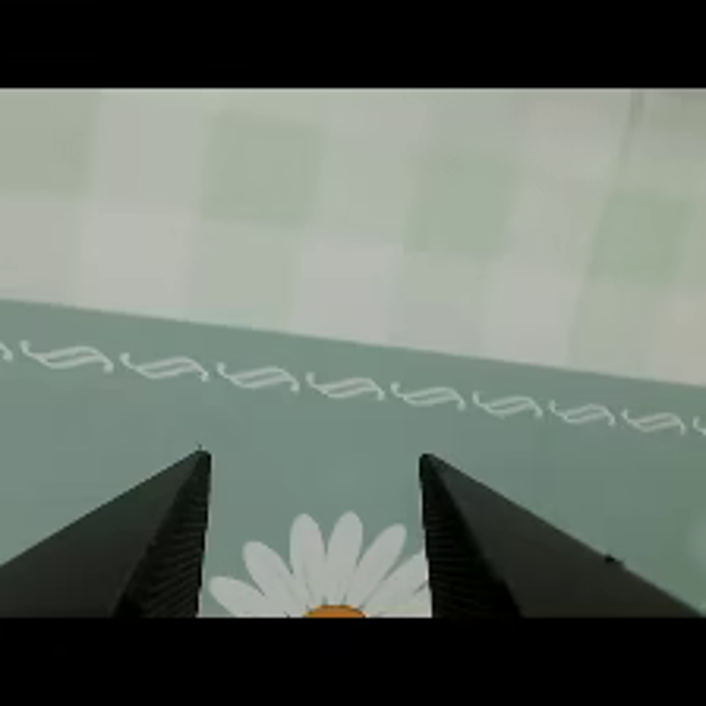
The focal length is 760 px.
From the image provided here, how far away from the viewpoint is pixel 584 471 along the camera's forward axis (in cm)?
33.0

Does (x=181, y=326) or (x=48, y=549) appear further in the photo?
(x=181, y=326)

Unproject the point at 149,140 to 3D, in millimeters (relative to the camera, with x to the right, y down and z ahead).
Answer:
(-64, -80, 269)

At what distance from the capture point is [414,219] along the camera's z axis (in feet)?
0.963

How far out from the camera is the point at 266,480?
0.984 ft

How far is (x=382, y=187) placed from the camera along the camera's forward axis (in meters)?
0.289

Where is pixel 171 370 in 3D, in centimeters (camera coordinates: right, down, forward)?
(-5.9, 0.2, 28.5)

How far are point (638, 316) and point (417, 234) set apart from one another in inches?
4.13

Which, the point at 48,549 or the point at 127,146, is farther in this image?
the point at 127,146

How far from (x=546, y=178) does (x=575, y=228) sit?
24 mm

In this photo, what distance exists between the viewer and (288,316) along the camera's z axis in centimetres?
29.0

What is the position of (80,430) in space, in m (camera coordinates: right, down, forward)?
(-0.092, 0.024, 0.281)

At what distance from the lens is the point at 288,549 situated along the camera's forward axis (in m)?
0.307

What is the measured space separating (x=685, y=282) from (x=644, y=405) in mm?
55

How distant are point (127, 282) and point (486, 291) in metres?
0.140

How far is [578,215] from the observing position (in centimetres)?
30.7

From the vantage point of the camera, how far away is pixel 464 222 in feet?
0.977

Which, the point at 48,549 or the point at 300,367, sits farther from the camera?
the point at 300,367

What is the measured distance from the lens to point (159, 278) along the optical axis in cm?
27.8

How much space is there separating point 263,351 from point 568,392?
0.432 feet

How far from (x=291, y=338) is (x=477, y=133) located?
0.107m
